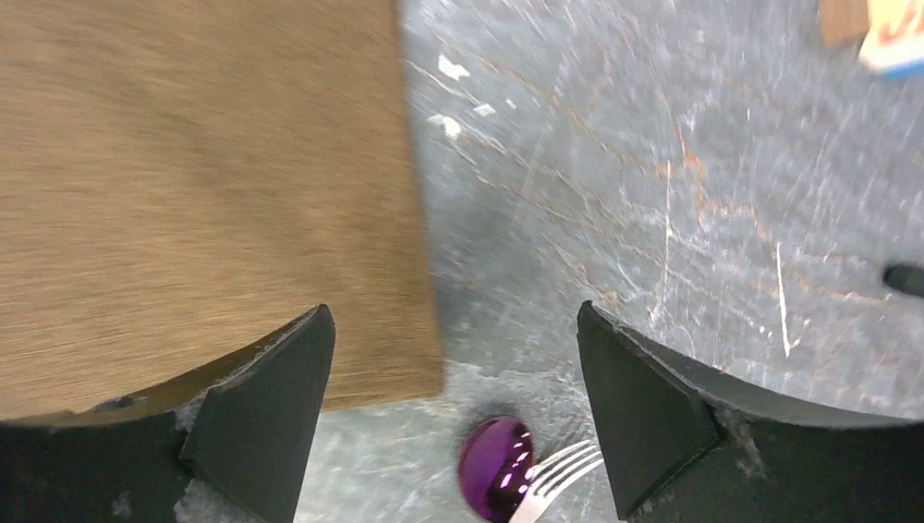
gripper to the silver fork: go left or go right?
Right for the silver fork.
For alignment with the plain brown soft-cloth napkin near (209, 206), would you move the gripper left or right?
The plain brown soft-cloth napkin? left.
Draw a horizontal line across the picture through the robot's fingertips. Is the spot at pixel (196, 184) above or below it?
The spot at pixel (196, 184) appears above the robot's fingertips in the picture.
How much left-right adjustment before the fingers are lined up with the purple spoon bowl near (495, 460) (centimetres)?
It's 1.8 cm right.
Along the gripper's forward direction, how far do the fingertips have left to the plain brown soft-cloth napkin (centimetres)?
5.1 cm forward.
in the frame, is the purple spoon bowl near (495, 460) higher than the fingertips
No.
